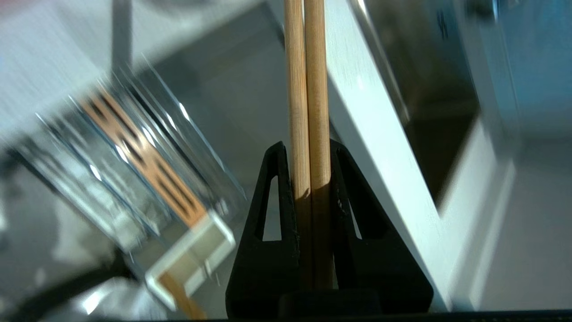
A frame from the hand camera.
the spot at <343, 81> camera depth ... 41.3 cm
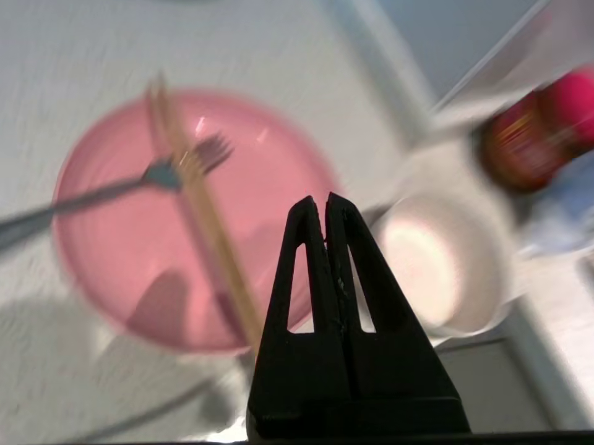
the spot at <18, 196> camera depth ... 27.3 cm
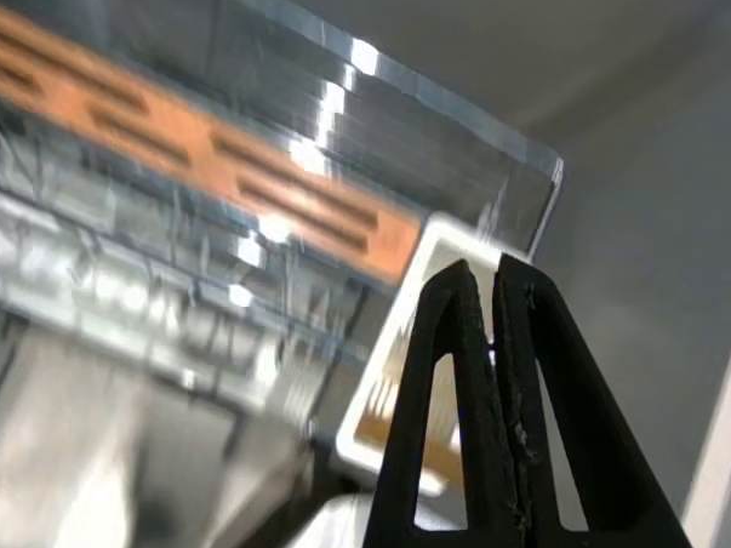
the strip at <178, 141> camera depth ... 49.2 cm
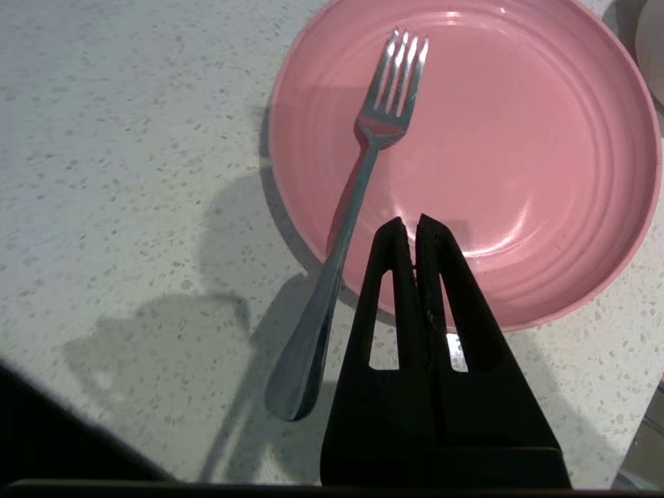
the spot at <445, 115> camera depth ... 22.6 cm
